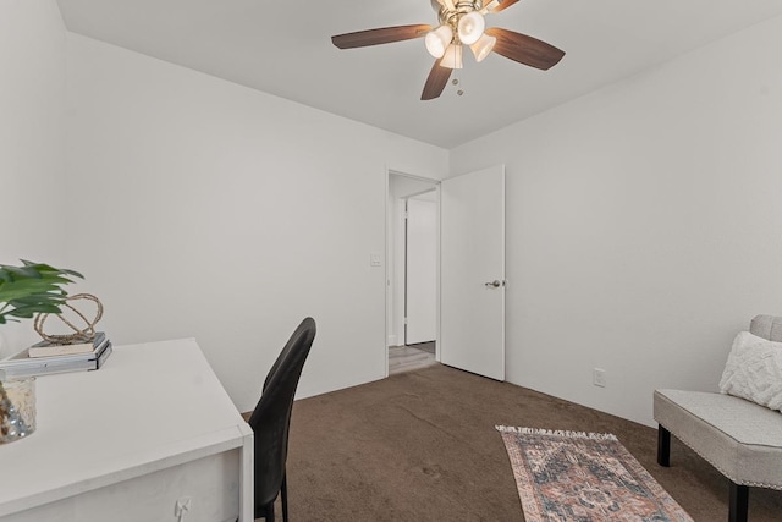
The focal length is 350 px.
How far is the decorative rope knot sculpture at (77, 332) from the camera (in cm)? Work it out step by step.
Opposite edges: (34, 317), (102, 317)
Actual size: about 25.2 cm
Apparent size = 102 - 34 = 68 px
Depth = focal length * actual size / apparent size = 350 * 25.2 / 68 = 129.7 cm
